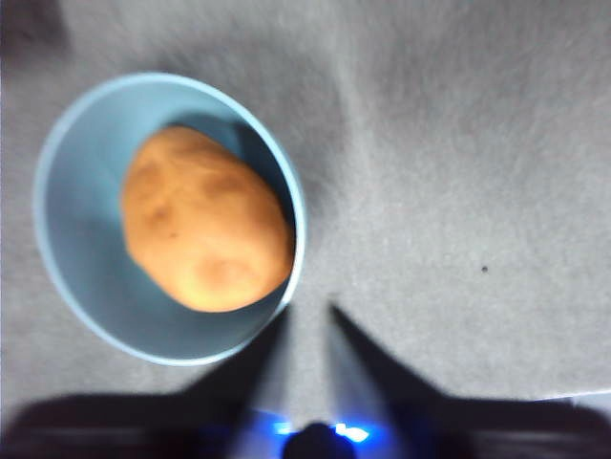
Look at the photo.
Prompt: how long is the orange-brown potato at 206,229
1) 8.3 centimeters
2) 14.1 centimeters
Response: 1) 8.3 centimeters

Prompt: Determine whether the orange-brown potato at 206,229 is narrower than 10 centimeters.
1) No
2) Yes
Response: 2) Yes

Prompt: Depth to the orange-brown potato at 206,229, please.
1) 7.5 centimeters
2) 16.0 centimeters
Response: 2) 16.0 centimeters

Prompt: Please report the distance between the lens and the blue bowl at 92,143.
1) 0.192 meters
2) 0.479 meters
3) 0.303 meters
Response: 1) 0.192 meters

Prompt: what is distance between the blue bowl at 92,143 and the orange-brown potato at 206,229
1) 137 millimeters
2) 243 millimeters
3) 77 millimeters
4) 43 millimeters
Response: 3) 77 millimeters

